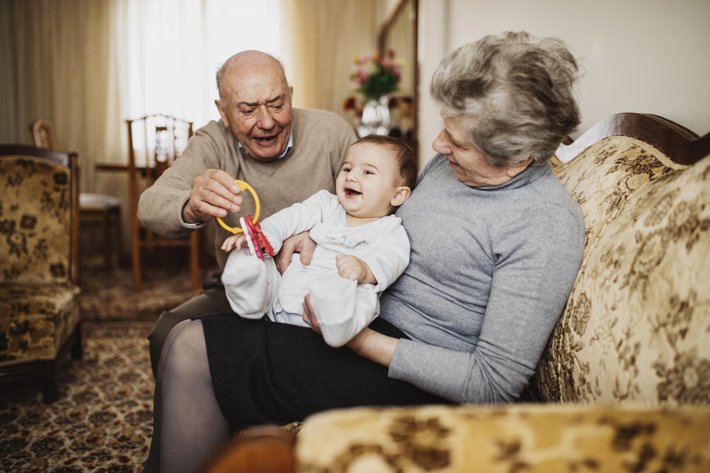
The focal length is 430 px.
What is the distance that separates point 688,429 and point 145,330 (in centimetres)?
273

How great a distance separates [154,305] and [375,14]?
13.5ft

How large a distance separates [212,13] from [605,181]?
4852 millimetres

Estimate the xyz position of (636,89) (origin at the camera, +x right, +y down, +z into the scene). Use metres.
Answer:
(0.78, -0.41, 1.19)

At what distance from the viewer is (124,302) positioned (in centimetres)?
309

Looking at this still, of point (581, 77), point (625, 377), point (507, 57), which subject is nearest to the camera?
point (625, 377)

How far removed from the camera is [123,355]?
2.28m

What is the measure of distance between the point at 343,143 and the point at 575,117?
958mm

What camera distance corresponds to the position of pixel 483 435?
0.45 metres

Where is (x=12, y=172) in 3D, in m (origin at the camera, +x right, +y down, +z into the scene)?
(-1.55, -0.29, 1.94)

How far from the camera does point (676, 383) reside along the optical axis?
1.89ft

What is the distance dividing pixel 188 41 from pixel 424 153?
9.80ft

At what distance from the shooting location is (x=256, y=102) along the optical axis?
4.59ft

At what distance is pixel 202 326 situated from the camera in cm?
97

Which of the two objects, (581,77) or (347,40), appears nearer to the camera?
(581,77)

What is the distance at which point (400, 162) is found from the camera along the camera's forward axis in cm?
118

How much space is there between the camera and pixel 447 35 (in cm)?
313

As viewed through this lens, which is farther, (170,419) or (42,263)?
(42,263)

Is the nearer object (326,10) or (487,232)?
(487,232)

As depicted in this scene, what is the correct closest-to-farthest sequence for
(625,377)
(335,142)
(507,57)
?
(625,377), (507,57), (335,142)

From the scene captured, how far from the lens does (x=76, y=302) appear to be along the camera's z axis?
2061 mm

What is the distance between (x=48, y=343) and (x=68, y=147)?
369cm

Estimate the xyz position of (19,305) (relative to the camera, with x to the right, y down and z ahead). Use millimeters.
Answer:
(-1349, 279, 1729)
